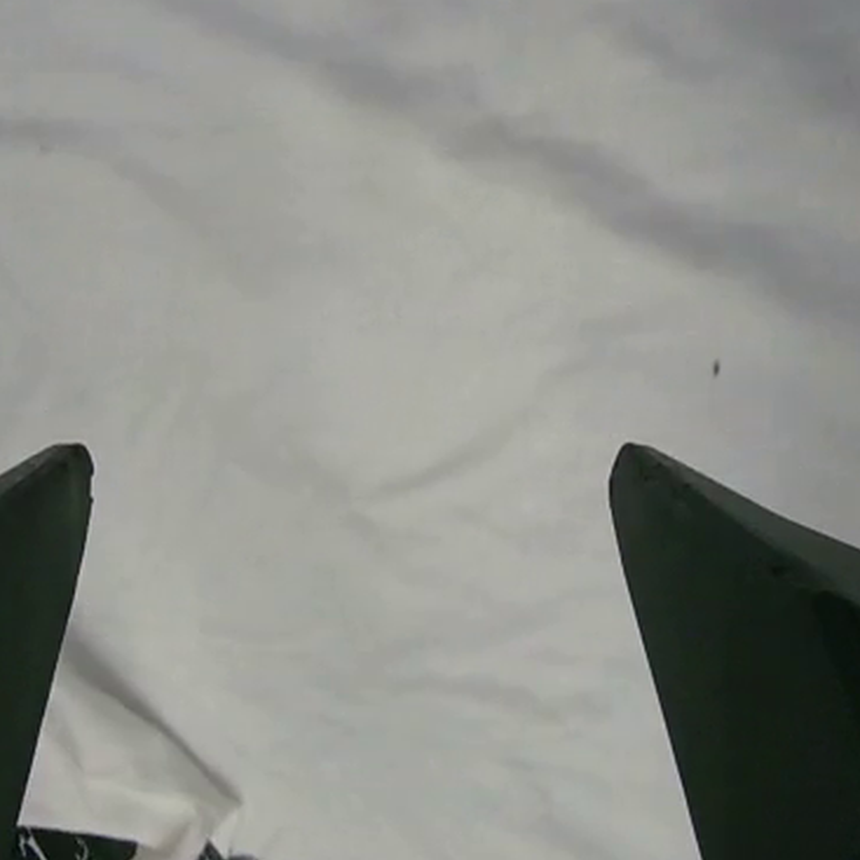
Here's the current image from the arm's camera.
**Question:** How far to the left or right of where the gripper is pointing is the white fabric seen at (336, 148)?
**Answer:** To line the gripper up with the white fabric seen at (336, 148), it needs to move 5 mm to the left.

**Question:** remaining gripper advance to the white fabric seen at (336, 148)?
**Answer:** Depth-wise, along the approach, the white fabric seen at (336, 148) lies in front of the fingers by 168 mm.

